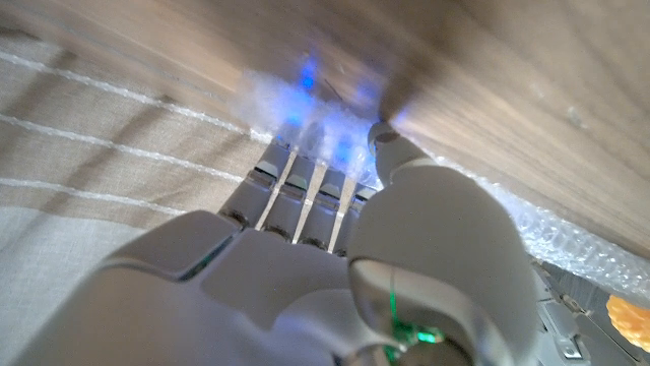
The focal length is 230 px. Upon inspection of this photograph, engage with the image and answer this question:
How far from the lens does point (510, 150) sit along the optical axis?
4.35 inches

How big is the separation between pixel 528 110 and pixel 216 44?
15.2 centimetres

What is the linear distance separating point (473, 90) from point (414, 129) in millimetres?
49

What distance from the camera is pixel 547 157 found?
4.04 inches

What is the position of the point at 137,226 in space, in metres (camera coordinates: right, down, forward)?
(-0.440, 0.075, 0.518)

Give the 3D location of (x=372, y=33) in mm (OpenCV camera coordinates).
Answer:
(14, -48, 74)

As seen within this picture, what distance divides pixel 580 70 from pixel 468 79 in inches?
1.03

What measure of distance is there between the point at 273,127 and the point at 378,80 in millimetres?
68

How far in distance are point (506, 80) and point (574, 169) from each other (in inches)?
2.78

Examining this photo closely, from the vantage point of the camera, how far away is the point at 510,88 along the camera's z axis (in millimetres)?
73

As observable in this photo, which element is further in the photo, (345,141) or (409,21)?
(345,141)

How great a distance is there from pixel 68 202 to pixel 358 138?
2.179ft

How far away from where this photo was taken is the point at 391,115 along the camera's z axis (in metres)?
0.124

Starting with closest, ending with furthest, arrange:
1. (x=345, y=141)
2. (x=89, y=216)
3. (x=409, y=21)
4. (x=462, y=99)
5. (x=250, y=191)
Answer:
(x=409, y=21) < (x=462, y=99) < (x=250, y=191) < (x=345, y=141) < (x=89, y=216)

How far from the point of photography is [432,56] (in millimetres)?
72

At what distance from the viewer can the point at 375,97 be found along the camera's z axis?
112mm

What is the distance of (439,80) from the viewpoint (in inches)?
3.26

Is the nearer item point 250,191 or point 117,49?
point 250,191

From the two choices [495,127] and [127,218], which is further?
[127,218]

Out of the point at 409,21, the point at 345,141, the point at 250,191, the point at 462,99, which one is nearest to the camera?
the point at 409,21

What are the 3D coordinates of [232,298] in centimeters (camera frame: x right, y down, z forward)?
(-2.3, 2.4, 5.4)

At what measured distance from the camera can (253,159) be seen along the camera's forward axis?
22.16 inches

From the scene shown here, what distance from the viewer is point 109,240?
506 millimetres
